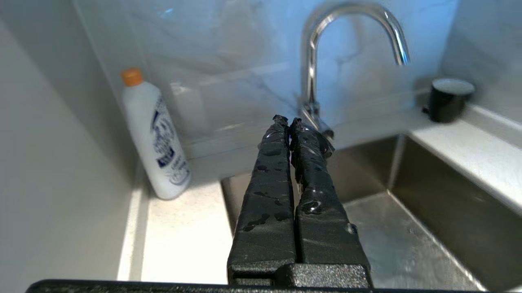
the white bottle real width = 78 millimetres.
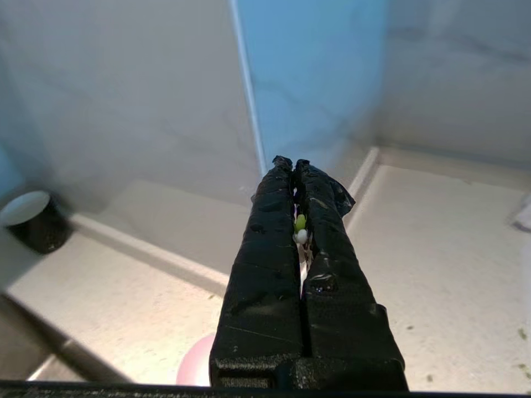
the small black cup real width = 119 millimetres.
